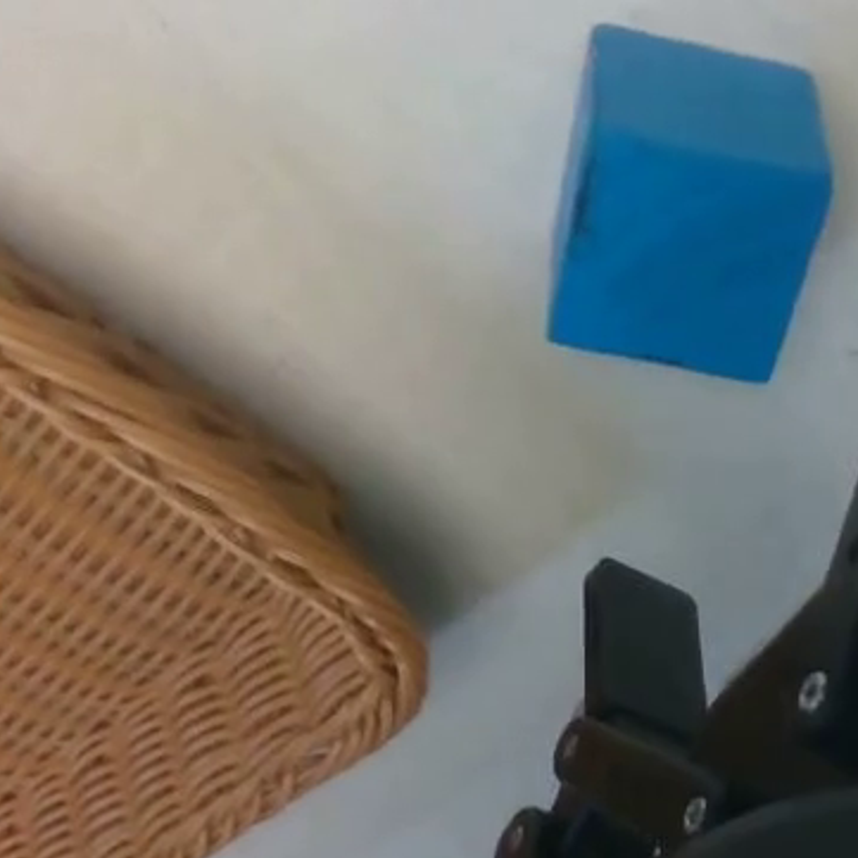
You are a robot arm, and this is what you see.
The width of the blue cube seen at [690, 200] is 5.1 cm.
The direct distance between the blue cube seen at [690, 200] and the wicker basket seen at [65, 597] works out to 21.8 cm.
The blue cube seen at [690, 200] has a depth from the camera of 28.0 cm.
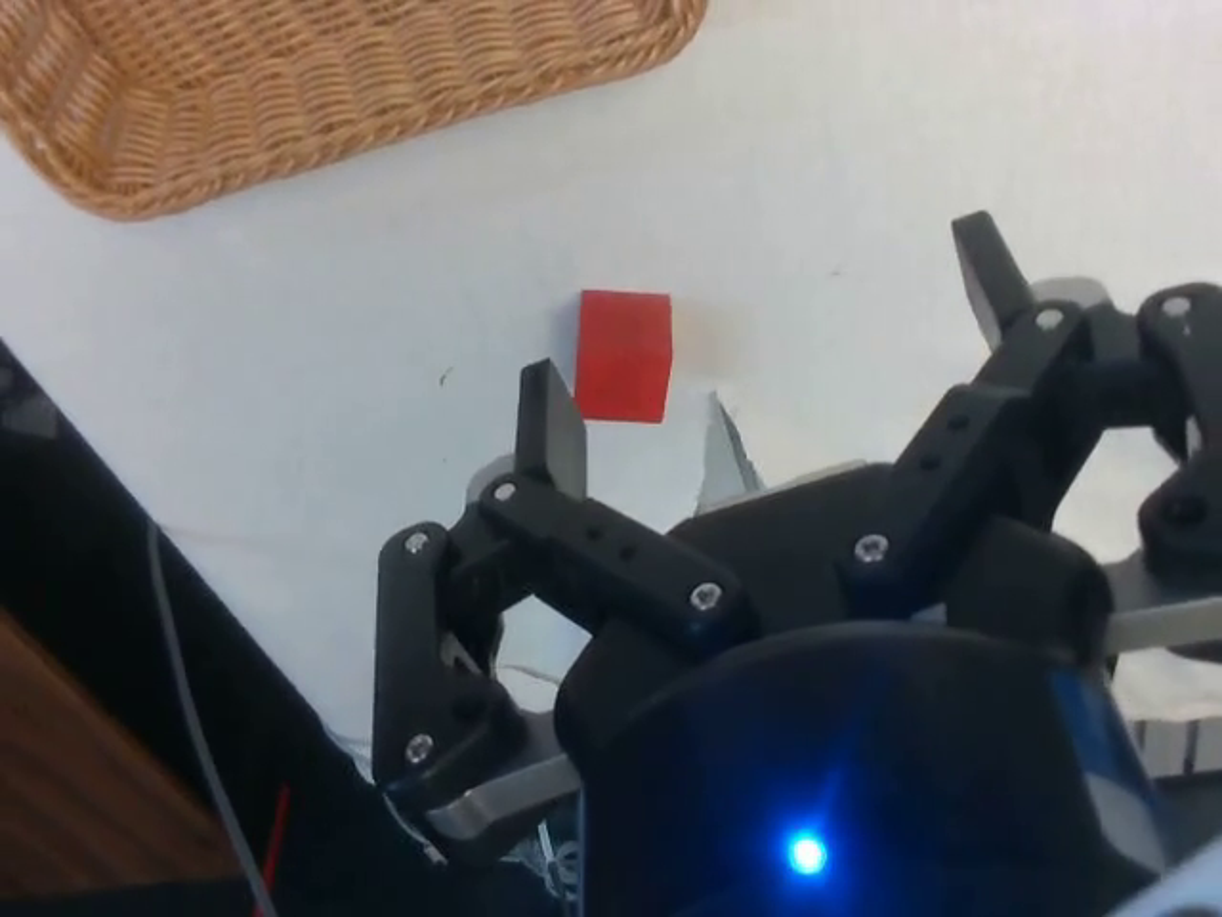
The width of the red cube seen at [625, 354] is 4.8 cm.
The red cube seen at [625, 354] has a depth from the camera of 58.7 cm.
